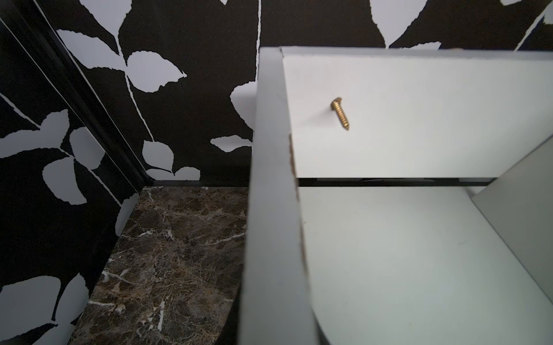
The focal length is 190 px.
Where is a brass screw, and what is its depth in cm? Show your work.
Location: (335, 105)
Edges: (335, 99), (343, 126)
Size in pixels = √((343 - 335)² + (126 - 99)²) = 28 px
Real size ≈ 1.4 cm
Distance = focal length · real size / size in pixels = 190 · 1.4 / 28 = 9.5 cm
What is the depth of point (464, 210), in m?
0.160
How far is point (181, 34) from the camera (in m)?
0.286
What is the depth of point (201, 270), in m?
0.366
